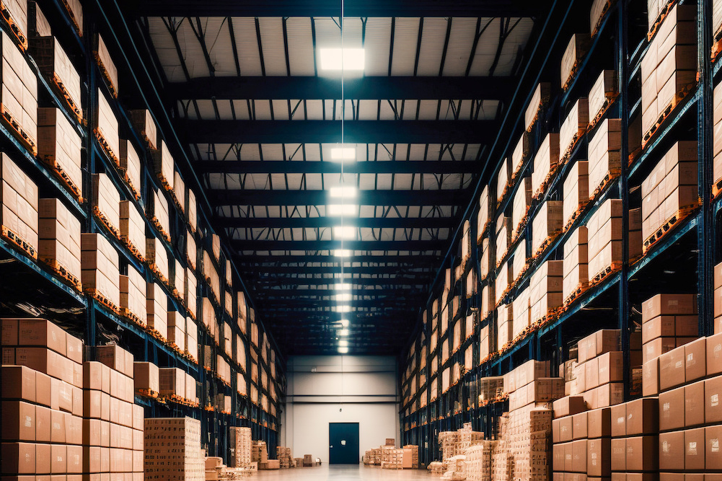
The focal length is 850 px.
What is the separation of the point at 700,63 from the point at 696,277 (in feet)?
12.5

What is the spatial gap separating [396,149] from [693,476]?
15.1 m

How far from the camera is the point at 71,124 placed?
12303 millimetres

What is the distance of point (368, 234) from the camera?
98.9ft

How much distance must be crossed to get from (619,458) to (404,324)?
36916mm

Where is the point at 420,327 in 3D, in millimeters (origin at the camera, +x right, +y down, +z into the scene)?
(2904, 4296, 41861)

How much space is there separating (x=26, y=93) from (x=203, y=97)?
23.9 feet

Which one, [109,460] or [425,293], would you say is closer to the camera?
[109,460]

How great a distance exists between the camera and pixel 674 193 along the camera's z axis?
9690 mm

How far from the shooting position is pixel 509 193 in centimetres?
1909

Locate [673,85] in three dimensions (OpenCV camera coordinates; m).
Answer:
(3.56, -1.77, 9.80)

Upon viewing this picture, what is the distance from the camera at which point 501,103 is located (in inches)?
755

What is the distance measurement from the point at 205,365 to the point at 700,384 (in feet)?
59.6

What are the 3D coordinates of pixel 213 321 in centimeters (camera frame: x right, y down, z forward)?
(-450, 249, 2587)

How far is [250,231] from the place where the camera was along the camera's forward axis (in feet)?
97.8

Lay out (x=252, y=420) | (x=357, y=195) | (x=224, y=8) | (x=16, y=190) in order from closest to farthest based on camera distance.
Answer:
(x=16, y=190)
(x=224, y=8)
(x=357, y=195)
(x=252, y=420)

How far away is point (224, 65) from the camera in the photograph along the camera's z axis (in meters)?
17.2

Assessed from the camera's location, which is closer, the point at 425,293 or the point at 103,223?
the point at 103,223

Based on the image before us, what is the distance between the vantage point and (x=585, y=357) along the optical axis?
12655 mm

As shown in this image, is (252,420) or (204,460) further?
(252,420)

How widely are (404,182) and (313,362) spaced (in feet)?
107

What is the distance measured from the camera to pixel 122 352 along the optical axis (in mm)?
13057

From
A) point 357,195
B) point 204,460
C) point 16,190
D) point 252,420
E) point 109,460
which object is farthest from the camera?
point 252,420
